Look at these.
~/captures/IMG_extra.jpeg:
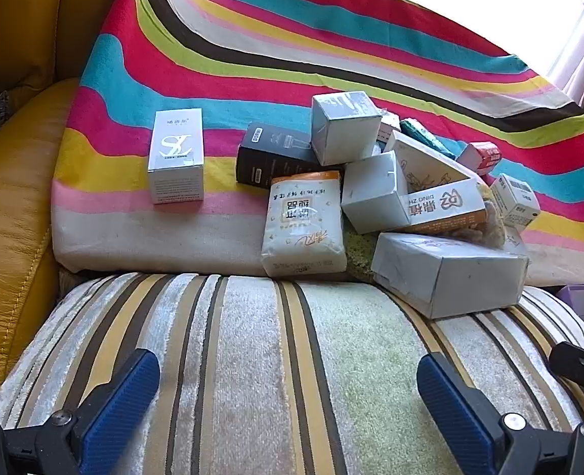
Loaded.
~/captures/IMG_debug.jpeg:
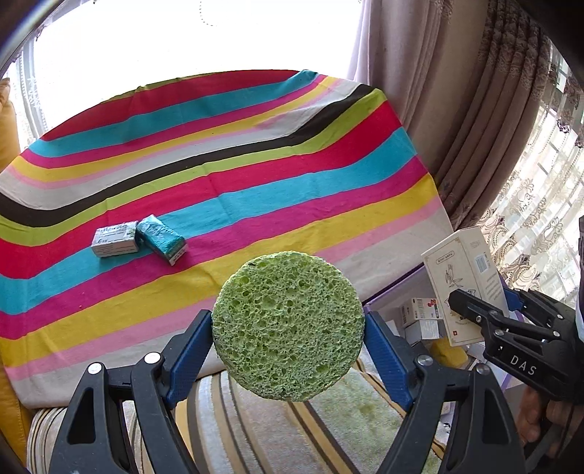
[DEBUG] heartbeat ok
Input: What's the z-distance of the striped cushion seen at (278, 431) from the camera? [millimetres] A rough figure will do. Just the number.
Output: 105
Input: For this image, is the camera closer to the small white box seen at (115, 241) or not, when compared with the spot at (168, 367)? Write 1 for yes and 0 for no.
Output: 0
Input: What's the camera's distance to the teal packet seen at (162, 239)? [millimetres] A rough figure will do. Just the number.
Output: 229
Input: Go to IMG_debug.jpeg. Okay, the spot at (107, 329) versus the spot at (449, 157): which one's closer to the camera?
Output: spot at (107, 329)
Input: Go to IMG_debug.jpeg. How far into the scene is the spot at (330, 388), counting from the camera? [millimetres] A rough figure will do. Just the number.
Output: 136
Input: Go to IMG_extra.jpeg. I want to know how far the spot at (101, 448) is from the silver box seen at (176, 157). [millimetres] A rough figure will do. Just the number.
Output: 191
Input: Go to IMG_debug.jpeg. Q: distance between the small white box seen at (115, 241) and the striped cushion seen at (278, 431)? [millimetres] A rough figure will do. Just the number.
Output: 270
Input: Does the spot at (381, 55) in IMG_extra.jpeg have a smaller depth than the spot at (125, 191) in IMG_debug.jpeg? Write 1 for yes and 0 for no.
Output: 0
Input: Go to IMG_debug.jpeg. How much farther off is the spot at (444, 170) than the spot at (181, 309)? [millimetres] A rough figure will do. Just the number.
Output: 576
